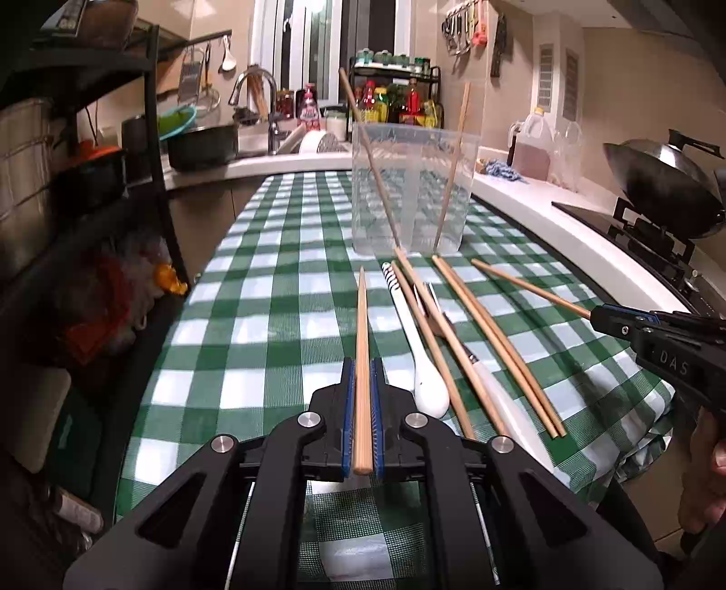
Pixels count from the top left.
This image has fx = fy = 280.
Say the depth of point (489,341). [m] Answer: approx. 0.215 metres
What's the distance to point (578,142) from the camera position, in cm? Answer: approx. 57.9 centimetres
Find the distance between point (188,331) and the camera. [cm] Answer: approx. 20.9 centimetres
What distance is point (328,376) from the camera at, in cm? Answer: approx. 18.5 centimetres
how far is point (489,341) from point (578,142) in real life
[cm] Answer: approx. 85.0 centimetres
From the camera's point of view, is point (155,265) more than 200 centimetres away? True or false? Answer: false
